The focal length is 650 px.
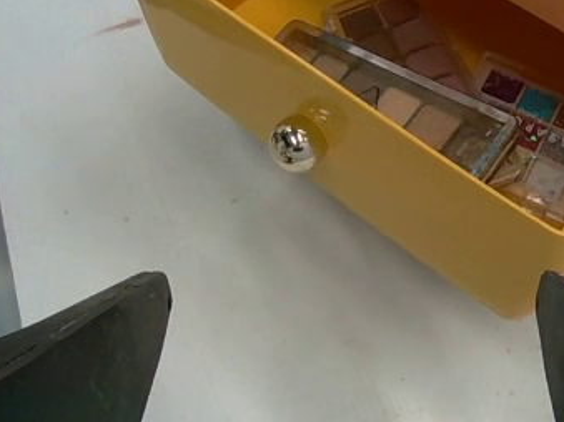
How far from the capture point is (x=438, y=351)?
1.158 feet

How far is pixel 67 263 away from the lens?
1.323 feet

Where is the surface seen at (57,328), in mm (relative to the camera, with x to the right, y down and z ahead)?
(-36, 19, 113)

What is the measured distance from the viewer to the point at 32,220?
420 millimetres

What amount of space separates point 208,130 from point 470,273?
236 millimetres

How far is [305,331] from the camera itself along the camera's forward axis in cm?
36.7

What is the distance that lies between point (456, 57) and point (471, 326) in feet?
0.499

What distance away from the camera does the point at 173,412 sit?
0.354m

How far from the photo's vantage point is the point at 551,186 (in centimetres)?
27.8

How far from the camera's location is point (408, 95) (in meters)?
0.288

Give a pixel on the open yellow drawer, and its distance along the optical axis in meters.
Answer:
(348, 201), 0.287 meters

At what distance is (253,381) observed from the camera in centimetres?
35.7

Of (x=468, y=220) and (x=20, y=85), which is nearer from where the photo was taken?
(x=468, y=220)

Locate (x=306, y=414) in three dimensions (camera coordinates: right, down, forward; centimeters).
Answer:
(1.4, 10.8, 34.5)

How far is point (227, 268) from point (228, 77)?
0.444ft

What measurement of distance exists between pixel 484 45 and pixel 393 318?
157 mm

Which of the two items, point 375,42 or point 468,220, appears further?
point 375,42

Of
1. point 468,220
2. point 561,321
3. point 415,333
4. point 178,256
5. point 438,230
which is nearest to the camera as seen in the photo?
point 561,321
